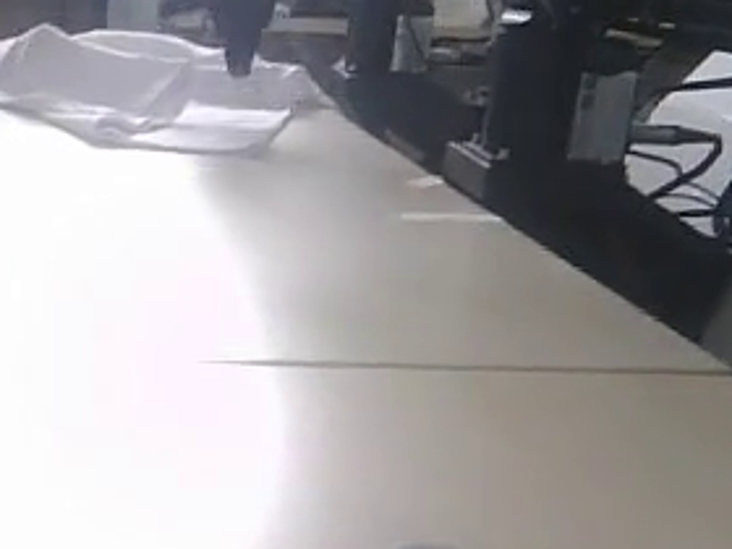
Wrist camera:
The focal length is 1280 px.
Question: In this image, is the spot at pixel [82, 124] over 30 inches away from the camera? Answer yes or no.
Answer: yes

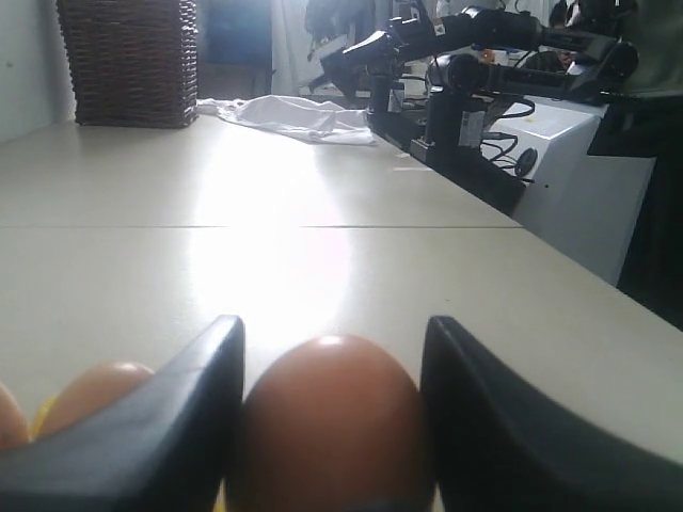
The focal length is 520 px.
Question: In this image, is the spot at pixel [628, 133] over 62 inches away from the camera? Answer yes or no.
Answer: no

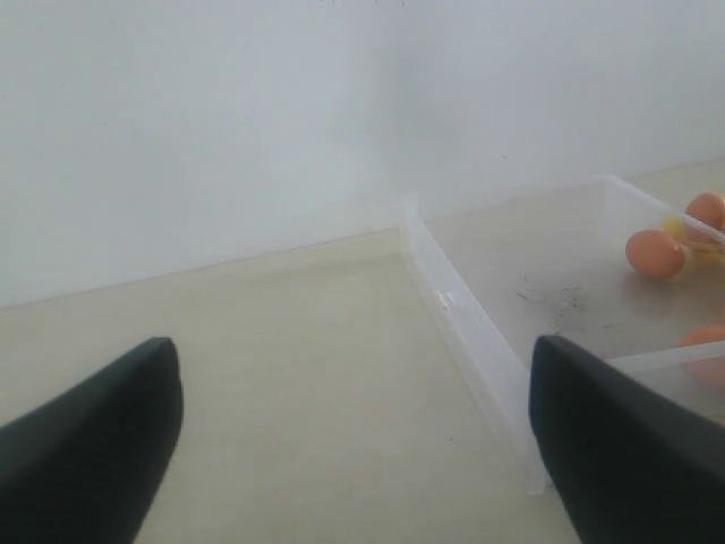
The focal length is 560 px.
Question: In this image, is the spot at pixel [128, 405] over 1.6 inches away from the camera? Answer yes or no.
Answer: yes

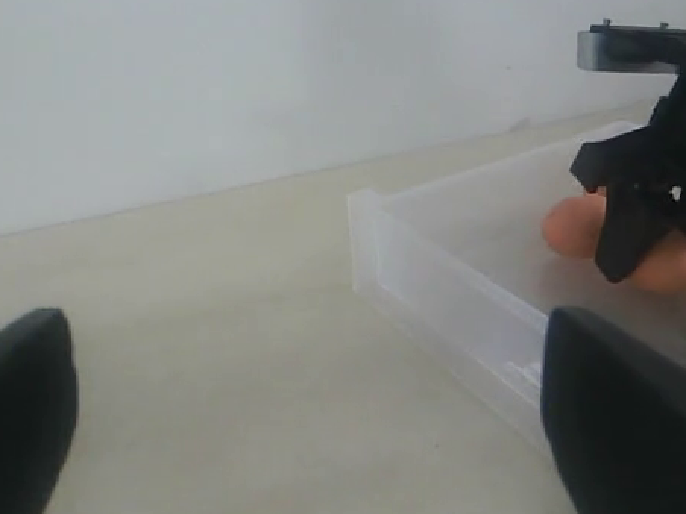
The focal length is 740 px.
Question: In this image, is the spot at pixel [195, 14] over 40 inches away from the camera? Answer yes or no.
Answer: no

